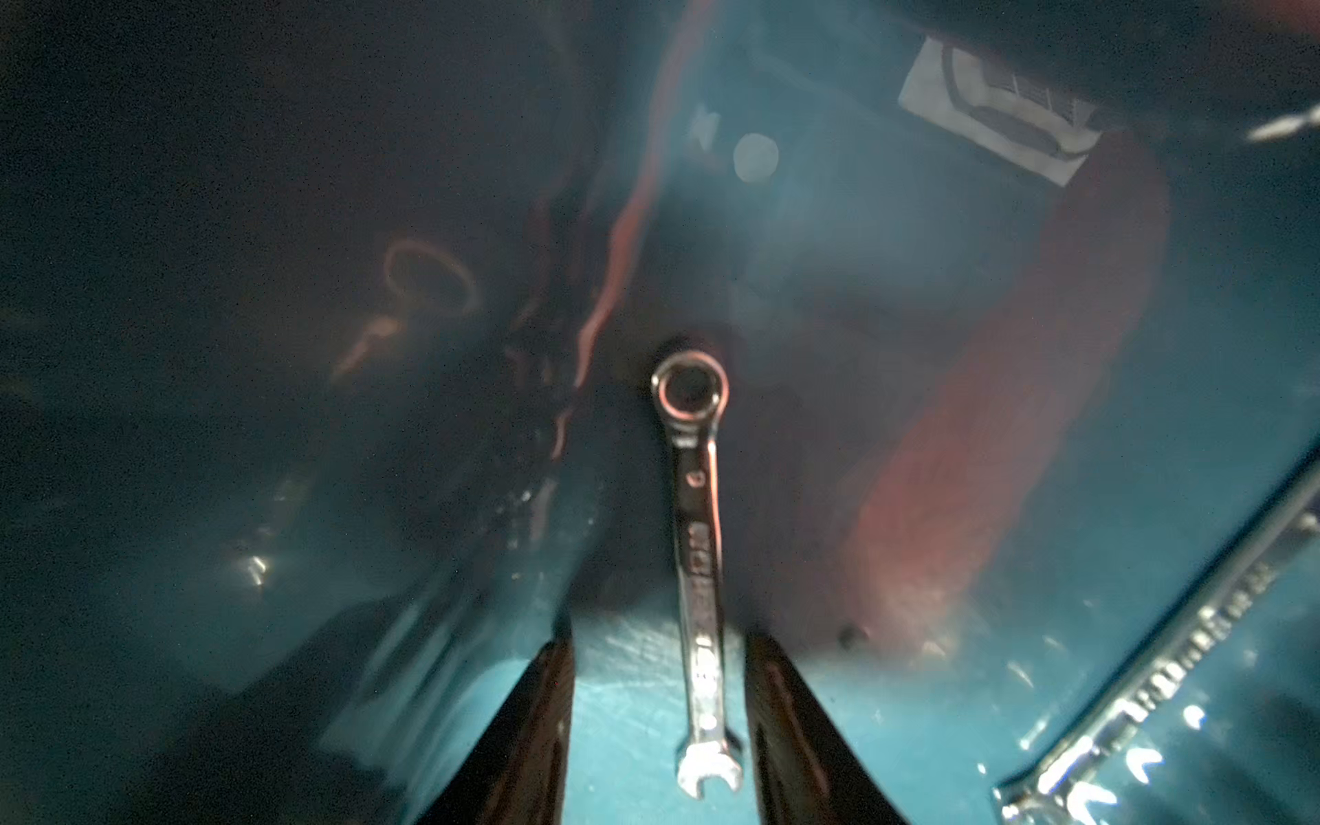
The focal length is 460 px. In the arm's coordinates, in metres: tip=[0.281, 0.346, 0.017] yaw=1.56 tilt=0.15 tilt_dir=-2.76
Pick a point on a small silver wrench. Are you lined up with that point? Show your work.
Small silver wrench: pixel (696, 570)
Spot straight below the gripper: (656, 665)
Gap right in the picture ≈ 0.007 m
Gap up in the picture ≈ 0.023 m
Picture right, in the arm's axes = (cos(yaw), sin(yaw)) = (cos(1.56), sin(1.56)) = (0.011, 1.000)
Picture up, in the arm's axes = (-sin(yaw), cos(yaw)) = (-1.000, 0.011)
Move = gap right × picture right + gap up × picture up = 0.007 × (0.011, 1.000) + 0.023 × (-1.000, 0.011) = (-0.023, 0.007) m
New position = tip + move = (0.281, 0.346) + (-0.023, 0.007) = (0.258, 0.353) m
Length of the move = √((-0.023)² + 0.007²) = 0.024 m
Lined up (within 0.02 m)? 0.024 ≥ 0.02, so no
